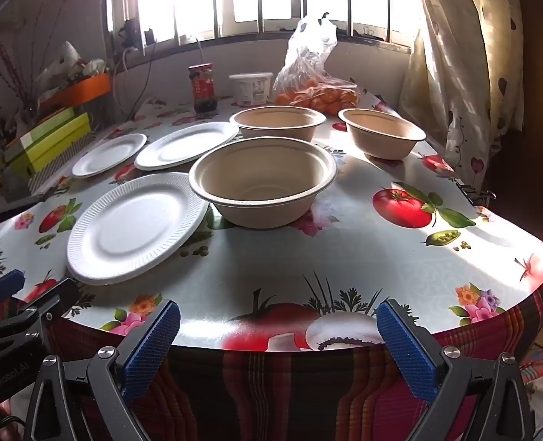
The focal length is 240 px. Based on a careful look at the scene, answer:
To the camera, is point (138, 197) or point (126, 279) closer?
point (126, 279)

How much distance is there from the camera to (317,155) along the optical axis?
8.96 inches

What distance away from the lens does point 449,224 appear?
19.8 cm

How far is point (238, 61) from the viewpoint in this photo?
2.074 ft

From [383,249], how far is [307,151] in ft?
0.41

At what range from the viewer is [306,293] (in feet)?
0.51

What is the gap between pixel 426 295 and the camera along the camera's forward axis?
139mm

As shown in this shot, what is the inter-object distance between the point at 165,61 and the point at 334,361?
0.89 meters

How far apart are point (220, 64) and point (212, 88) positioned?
6.94 inches

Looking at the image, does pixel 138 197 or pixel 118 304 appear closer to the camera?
pixel 118 304

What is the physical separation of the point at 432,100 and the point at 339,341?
75.7 centimetres

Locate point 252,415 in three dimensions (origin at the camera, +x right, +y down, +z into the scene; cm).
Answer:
(-1.3, 12.3, 11.1)

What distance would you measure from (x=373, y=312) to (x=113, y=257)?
225mm

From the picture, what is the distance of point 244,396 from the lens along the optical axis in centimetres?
11.3

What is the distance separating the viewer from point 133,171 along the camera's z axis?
0.33 metres

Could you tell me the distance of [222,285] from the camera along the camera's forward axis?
0.538ft

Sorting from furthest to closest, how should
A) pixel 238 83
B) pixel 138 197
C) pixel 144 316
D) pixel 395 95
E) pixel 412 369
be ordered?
pixel 395 95 → pixel 238 83 → pixel 138 197 → pixel 144 316 → pixel 412 369

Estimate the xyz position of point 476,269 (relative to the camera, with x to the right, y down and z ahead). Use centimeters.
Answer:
(18.3, 4.0, 14.8)

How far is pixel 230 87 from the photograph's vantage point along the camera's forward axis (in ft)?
2.26

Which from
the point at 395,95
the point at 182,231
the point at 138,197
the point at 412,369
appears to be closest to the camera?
the point at 412,369

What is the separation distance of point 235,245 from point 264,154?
114 millimetres

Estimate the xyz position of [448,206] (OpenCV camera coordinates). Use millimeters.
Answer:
(208, -19, 222)

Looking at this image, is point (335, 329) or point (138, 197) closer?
point (335, 329)
